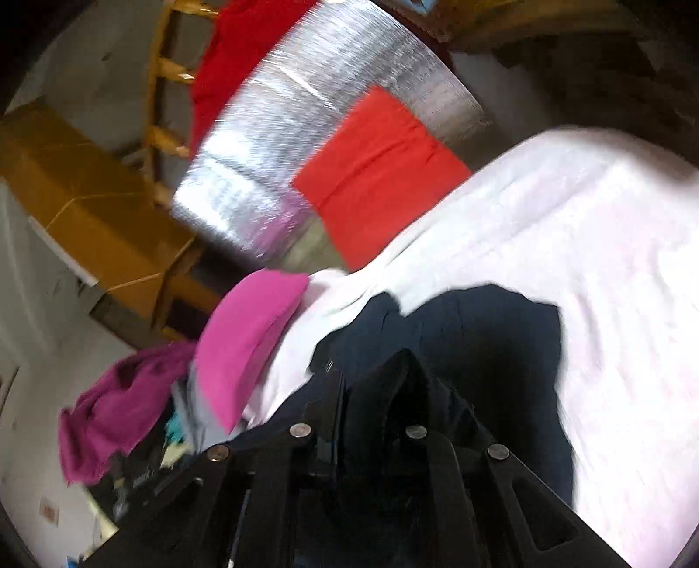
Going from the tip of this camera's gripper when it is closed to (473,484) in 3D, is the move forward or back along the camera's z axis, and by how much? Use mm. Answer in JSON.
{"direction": "back", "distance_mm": 65}

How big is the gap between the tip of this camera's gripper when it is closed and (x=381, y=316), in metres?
0.203

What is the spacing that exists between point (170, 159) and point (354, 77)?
711 mm

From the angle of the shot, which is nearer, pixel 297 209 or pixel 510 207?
pixel 510 207

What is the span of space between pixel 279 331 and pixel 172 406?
50.8 centimetres

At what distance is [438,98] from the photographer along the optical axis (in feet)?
1.735

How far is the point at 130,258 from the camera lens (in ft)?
2.242

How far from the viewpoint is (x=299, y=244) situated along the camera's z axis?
898mm

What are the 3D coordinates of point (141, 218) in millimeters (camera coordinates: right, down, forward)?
(-787, -331, 728)

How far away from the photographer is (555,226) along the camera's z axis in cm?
24.6

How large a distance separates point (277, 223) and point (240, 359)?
51.6cm

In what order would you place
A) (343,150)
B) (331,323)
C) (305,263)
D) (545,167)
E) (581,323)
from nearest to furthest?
(581,323)
(545,167)
(331,323)
(343,150)
(305,263)

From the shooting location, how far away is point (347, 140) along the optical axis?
0.596 meters

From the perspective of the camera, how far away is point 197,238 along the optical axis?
86.2 centimetres

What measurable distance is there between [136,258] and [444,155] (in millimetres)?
972

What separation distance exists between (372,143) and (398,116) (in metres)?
0.096

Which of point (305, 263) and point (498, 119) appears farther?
point (305, 263)

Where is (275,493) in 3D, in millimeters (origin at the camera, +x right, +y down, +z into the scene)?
(-19, 46, 53)

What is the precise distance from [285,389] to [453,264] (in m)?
0.419

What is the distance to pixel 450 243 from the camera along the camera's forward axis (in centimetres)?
39.4

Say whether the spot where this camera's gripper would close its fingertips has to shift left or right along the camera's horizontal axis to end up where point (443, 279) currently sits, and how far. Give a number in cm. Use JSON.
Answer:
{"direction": "right", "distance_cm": 12.6}

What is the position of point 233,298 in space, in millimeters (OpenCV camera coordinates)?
(-280, -21, 586)

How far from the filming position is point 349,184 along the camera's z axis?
0.620m

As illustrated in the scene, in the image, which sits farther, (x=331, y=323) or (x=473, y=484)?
(x=331, y=323)

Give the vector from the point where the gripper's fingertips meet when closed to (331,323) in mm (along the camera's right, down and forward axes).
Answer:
(-43, -5, 387)

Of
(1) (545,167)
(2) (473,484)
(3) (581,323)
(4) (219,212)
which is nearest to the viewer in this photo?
(2) (473,484)

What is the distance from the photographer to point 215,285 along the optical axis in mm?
852
